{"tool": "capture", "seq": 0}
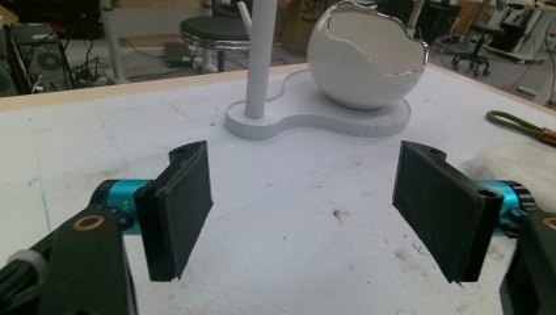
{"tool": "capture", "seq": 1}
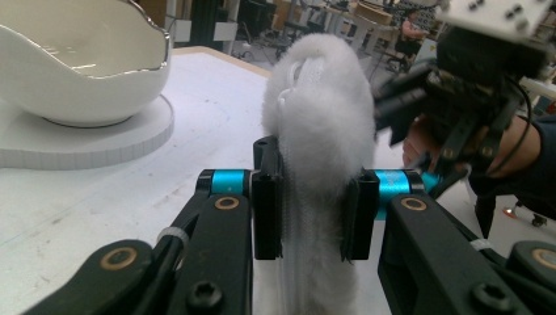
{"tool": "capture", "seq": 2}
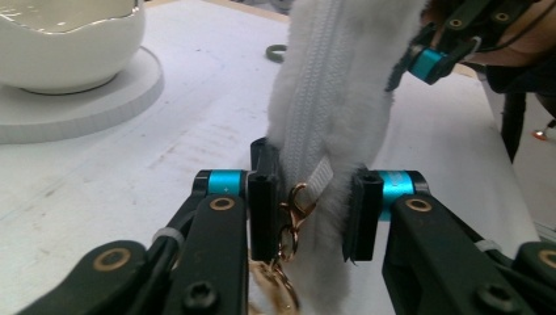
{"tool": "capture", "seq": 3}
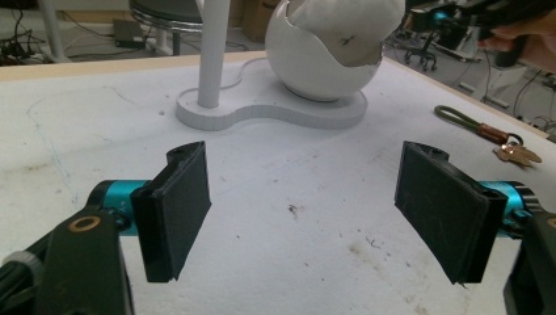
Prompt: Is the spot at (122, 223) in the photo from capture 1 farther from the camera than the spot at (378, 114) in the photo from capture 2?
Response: Yep.

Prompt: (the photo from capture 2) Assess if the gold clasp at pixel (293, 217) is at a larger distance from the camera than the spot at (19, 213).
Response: Nope.

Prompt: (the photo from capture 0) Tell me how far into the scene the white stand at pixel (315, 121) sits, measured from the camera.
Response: 316 millimetres.

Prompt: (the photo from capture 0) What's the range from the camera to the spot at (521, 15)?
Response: 2864 millimetres.

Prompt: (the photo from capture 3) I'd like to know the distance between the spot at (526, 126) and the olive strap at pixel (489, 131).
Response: 162 millimetres.

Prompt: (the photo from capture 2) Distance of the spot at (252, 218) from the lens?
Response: 87 millimetres.

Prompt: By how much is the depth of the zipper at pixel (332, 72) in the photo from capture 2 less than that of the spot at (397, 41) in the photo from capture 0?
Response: 263 millimetres.

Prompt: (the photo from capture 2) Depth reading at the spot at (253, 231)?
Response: 89 millimetres.

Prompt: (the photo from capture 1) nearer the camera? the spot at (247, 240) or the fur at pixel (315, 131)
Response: The spot at (247, 240).

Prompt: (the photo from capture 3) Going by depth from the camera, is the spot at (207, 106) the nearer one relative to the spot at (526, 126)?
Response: Yep.

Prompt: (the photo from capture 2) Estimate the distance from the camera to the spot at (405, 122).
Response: 294 millimetres.

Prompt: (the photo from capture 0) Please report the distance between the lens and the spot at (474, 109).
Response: 437 millimetres.

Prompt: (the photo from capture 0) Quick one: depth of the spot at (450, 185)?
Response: 80 millimetres.

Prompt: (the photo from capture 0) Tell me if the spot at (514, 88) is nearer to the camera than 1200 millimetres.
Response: Nope.

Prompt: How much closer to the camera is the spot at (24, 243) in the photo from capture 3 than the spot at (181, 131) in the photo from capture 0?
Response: 127 millimetres.

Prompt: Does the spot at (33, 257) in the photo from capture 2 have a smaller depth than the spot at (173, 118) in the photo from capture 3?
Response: Yep.

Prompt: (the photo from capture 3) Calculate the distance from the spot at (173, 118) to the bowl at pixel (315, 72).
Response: 148 millimetres.

